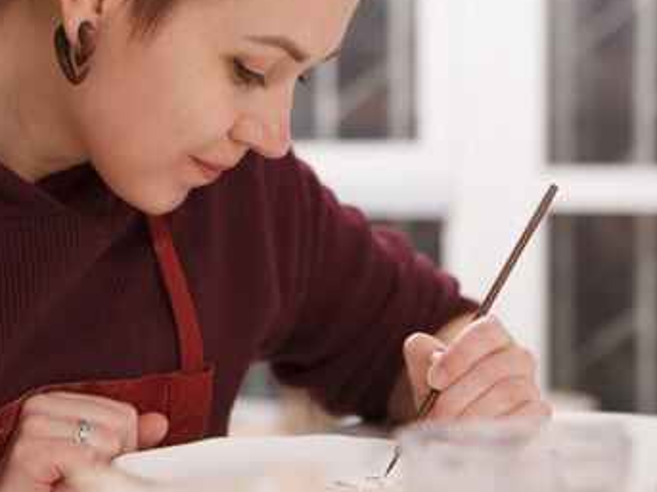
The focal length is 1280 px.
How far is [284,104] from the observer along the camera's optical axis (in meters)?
1.09

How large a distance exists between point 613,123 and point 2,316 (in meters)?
2.21

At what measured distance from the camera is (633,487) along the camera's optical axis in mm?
934

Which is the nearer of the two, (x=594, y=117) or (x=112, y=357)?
(x=112, y=357)

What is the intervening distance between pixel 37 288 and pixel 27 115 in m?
0.17

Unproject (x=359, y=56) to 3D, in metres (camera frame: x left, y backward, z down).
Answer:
(-0.08, -3.27, -0.49)

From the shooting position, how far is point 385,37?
3.25 meters

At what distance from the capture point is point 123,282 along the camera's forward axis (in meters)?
1.20

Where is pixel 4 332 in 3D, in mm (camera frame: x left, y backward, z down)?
(277, -1087, 74)

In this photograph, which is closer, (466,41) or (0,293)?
(0,293)

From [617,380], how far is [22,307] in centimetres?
226

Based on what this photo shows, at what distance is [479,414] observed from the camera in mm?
1060

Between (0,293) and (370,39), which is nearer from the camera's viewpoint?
(0,293)

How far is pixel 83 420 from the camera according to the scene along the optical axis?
3.30 feet

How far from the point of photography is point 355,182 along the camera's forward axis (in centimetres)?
325

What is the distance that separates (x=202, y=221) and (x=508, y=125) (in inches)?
74.2

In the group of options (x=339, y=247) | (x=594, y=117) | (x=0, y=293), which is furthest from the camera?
(x=594, y=117)

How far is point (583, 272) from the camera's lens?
10.3 feet

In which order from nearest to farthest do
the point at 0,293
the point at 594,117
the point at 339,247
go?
the point at 0,293
the point at 339,247
the point at 594,117

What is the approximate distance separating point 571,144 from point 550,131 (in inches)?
2.4

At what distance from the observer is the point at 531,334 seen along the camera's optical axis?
10.2 ft

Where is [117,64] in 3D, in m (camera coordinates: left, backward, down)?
(0.18, -1.07, -0.15)

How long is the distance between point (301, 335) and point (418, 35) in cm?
186
